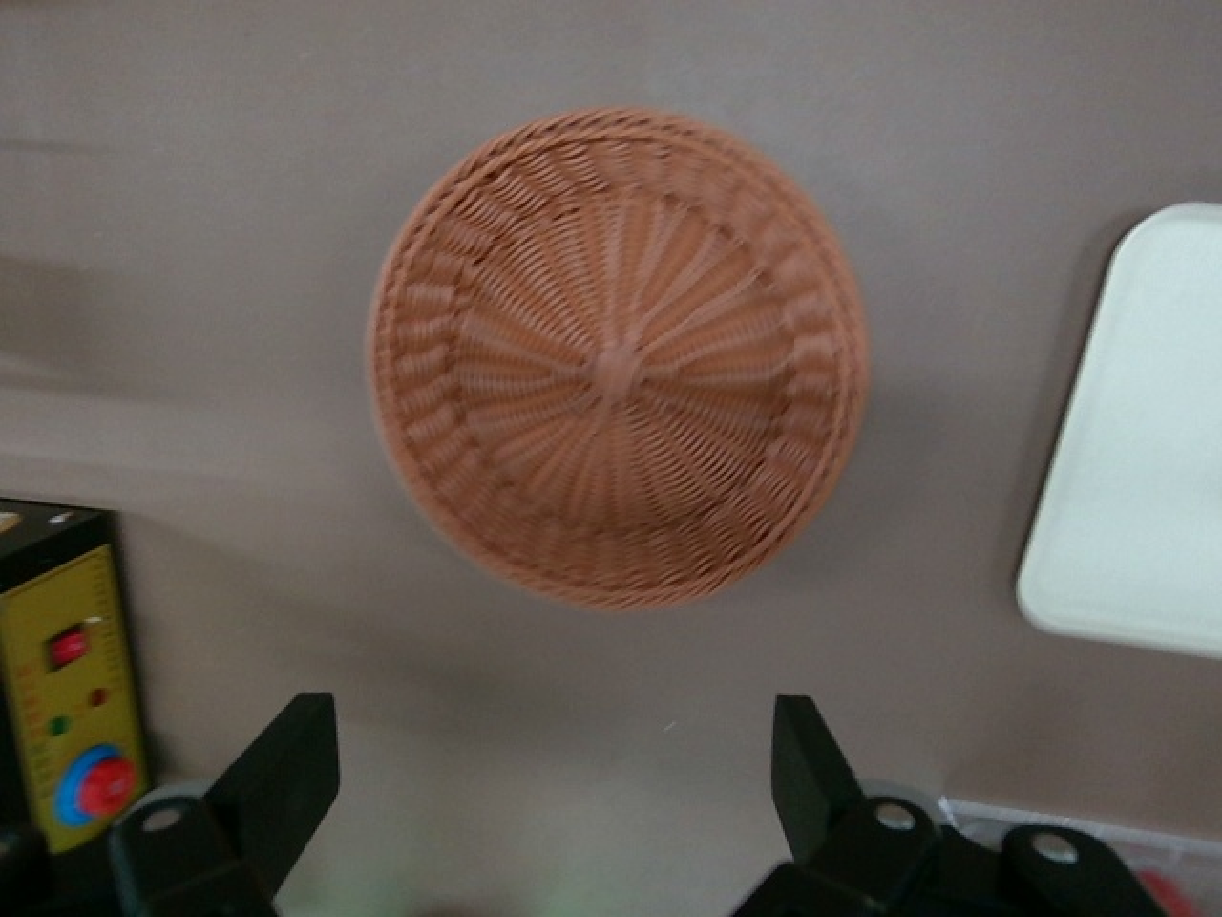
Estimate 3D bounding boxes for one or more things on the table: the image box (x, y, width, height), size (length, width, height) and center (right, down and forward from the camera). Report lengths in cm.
1. round brown wicker basket: [370, 109, 497, 500], [28.3, 28.1, 5.8], [0.3, -5.5, 46.1] cm

